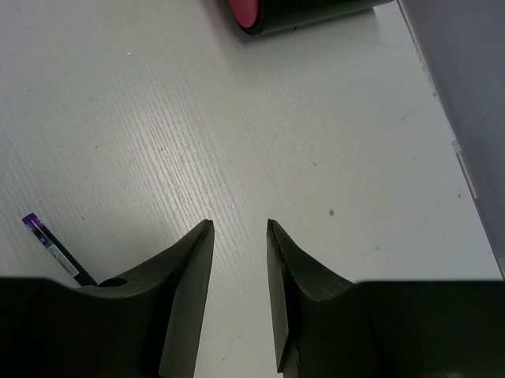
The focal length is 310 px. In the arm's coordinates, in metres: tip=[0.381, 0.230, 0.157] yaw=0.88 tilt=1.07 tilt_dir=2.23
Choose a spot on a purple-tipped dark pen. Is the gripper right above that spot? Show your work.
Purple-tipped dark pen: at (32, 222)
Going straight down, the gripper lands at: (188, 231)
Offset right in the picture ≈ -0.120 m
Offset up in the picture ≈ 0.005 m
Picture right, in the arm's axes = (cos(yaw), sin(yaw)) = (cos(0.88), sin(0.88)) = (0.637, 0.771)
Picture up, in the arm's axes = (-sin(yaw), cos(yaw)) = (-0.771, 0.637)
Move = offset right * picture right + offset up * picture up = -0.120 * (0.637, 0.771) + 0.005 * (-0.771, 0.637) = (-0.080, -0.089) m
New position = tip + move = (0.381, 0.230) + (-0.080, -0.089) = (0.301, 0.141) m
Distance to move = sqrt((-0.080)^2 + (-0.089)^2) = 0.120 m
Lined up (within 0.02 m)? 0.120 >= 0.02, so no
